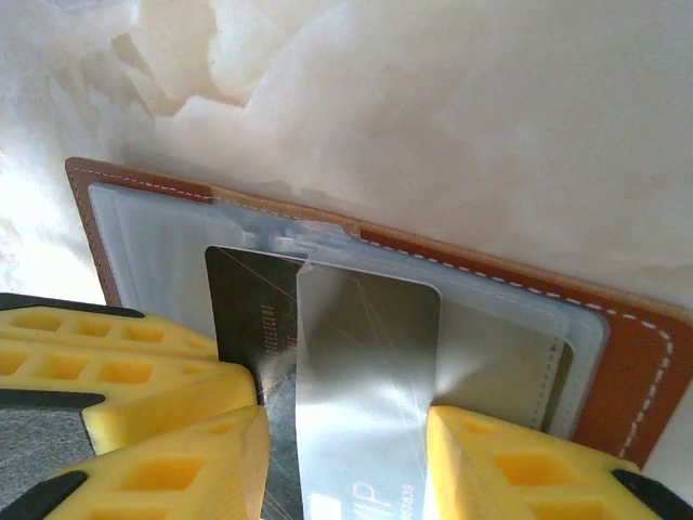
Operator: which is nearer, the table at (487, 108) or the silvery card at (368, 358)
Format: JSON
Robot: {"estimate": "table"}
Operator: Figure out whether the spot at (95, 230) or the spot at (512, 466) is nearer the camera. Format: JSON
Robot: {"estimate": "spot at (512, 466)"}
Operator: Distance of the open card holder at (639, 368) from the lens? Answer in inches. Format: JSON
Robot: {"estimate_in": 2.6}
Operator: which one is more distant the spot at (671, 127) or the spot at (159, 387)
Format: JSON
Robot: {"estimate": "spot at (159, 387)"}
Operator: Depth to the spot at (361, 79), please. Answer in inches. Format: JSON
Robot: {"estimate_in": 2.9}
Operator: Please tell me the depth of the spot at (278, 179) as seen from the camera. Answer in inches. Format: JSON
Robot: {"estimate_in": 3.8}
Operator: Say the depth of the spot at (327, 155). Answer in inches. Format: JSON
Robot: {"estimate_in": 3.4}
